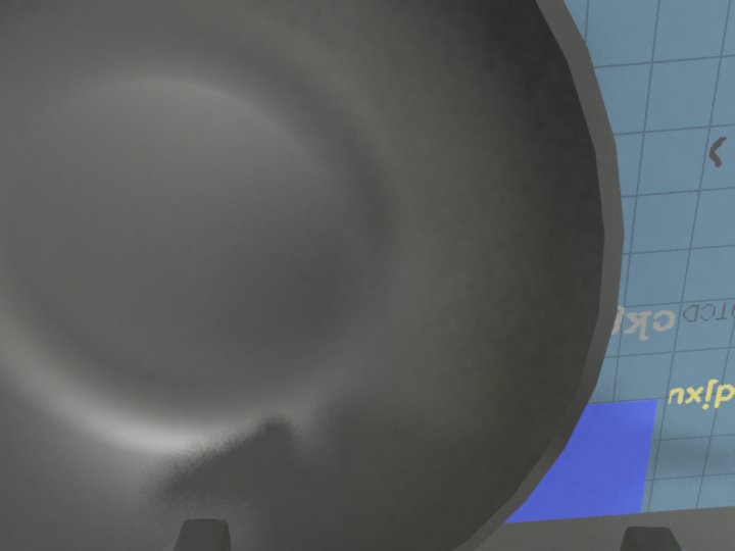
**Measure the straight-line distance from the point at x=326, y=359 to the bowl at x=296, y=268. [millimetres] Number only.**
24

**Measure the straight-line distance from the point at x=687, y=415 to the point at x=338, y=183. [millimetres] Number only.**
108

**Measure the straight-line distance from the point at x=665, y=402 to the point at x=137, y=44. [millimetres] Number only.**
145

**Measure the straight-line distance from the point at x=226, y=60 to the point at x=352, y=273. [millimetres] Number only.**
49

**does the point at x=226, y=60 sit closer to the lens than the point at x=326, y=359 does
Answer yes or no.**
yes

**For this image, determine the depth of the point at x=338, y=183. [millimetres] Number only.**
115

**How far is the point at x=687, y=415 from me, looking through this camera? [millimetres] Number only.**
145

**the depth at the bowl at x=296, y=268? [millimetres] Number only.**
122

